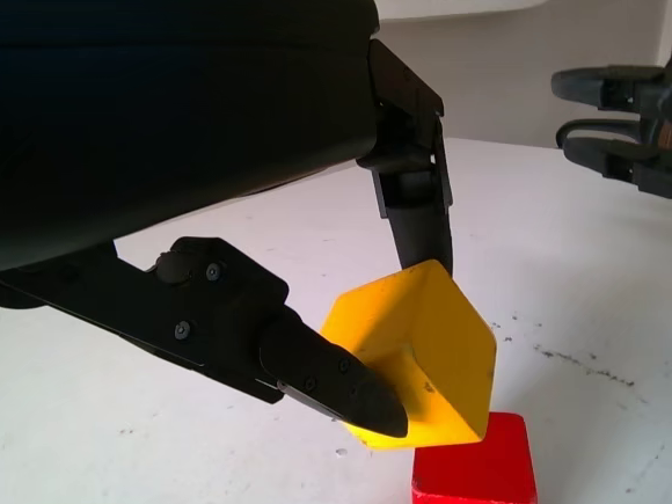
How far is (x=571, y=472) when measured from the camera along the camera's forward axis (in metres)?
0.254

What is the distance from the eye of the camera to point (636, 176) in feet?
1.019

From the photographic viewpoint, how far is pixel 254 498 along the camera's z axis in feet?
0.829

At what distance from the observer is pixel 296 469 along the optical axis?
0.267 m

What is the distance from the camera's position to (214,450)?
0.287m

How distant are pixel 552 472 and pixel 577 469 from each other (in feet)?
0.048

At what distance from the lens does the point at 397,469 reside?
26.1cm

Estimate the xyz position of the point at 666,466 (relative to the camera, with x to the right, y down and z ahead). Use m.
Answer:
(0.183, 0.119, 0.250)

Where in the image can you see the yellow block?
[420,352]

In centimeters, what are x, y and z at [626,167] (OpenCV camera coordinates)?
(20.5, -6.0, 31.8)

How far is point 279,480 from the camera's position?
26.2cm

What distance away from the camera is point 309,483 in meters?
0.257

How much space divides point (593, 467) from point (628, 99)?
0.228 meters
